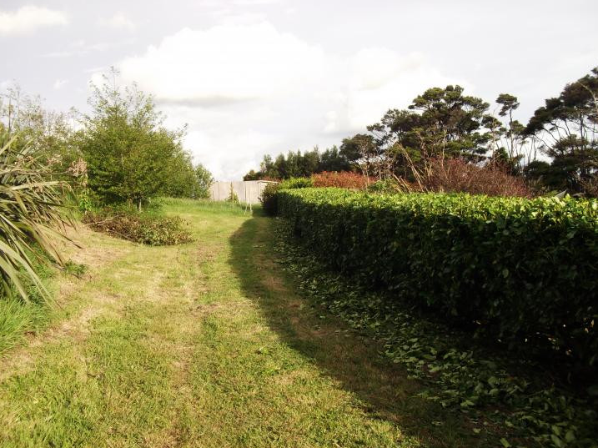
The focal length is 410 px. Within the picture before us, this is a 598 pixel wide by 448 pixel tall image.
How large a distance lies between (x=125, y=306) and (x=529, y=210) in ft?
17.5

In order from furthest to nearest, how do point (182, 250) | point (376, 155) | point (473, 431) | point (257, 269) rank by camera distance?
point (376, 155) > point (182, 250) > point (257, 269) > point (473, 431)

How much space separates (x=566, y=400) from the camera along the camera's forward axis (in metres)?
3.31

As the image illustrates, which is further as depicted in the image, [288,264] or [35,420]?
[288,264]

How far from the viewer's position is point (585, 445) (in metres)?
2.83

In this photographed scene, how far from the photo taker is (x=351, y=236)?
747 cm

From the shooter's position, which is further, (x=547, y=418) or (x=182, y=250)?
(x=182, y=250)

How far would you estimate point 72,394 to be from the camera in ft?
12.0

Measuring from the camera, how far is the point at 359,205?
7262mm

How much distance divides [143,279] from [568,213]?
658cm

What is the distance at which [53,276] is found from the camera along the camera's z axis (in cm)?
608

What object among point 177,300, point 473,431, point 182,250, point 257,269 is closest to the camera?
point 473,431

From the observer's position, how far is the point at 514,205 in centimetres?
419

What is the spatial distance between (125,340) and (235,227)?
36.0ft

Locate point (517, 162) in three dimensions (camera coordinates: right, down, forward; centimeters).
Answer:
(1069, -302, 2025)

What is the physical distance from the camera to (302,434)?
10.6 ft

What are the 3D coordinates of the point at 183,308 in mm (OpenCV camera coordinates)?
(-1788, 1309, 6403)

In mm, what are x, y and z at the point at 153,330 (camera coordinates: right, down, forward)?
(-1875, 1380, 5325)

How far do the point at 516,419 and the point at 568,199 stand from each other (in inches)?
89.0

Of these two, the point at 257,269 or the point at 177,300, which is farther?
the point at 257,269

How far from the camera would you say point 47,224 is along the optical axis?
5.47 m

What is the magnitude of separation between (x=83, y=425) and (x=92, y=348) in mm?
1410

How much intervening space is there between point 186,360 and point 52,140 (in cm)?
1200
